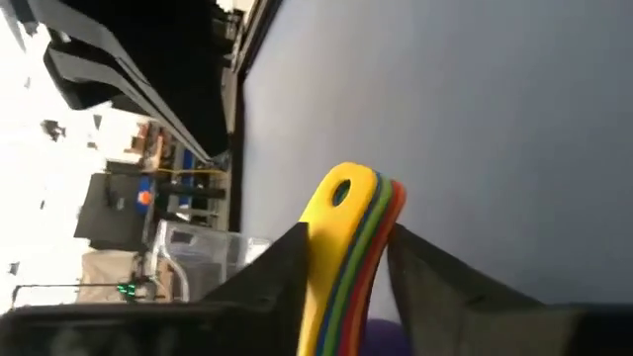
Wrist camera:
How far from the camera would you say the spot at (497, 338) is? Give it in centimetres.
Approximately 5.0 cm
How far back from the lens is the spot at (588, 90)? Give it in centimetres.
Approximately 8.7 cm
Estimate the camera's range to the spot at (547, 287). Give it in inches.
Approximately 3.6 in
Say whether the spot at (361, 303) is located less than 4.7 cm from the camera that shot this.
No
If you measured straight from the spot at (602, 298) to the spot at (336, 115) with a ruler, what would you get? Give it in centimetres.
Approximately 16.1 cm
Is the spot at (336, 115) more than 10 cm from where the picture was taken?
Yes
